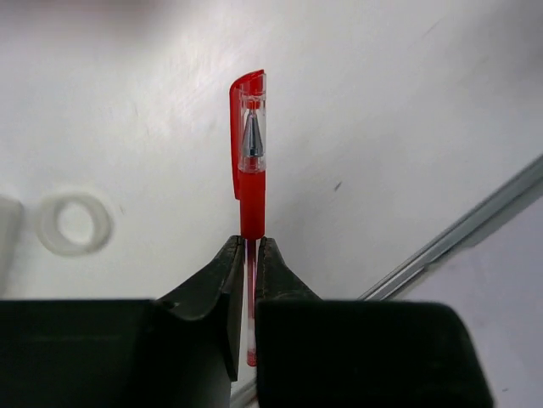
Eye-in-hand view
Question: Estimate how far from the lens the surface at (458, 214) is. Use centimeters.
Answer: Approximately 30 centimeters.

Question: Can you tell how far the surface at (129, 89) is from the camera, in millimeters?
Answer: Approximately 252 millimeters.

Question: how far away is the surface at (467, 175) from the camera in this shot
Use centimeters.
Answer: Approximately 29 centimeters.

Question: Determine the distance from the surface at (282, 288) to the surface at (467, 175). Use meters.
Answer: Approximately 0.27 meters.

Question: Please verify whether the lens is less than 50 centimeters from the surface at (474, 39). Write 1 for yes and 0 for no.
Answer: 1

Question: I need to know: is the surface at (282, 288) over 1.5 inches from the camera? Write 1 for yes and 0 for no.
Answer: 1

